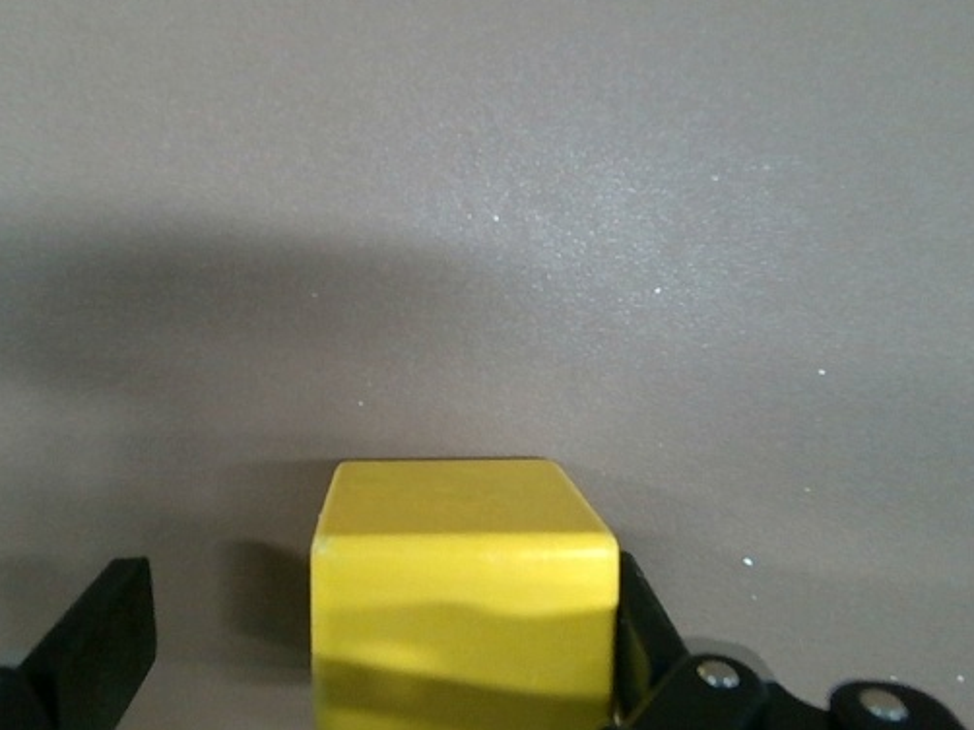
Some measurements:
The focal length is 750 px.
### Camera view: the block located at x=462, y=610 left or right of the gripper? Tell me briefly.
Easy: right.

